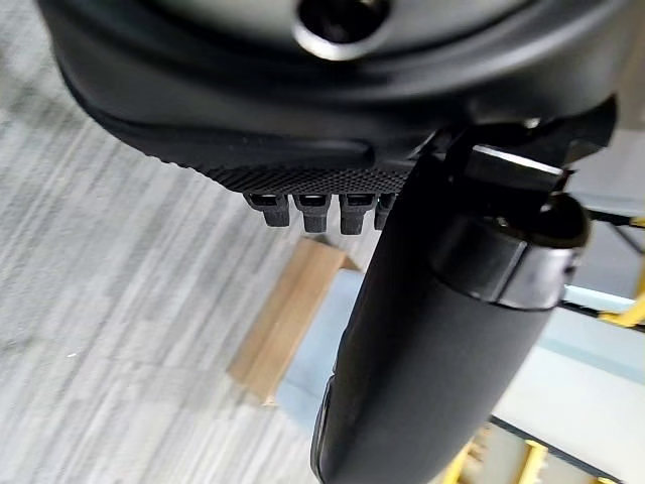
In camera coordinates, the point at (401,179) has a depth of 9.5 centimeters.
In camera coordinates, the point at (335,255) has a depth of 91.5 centimeters.
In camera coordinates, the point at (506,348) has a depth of 6.1 centimeters.
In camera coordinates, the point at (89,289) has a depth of 61.1 centimeters.
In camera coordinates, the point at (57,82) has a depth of 48.3 centimeters.
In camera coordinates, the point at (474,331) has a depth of 5.9 centimeters.
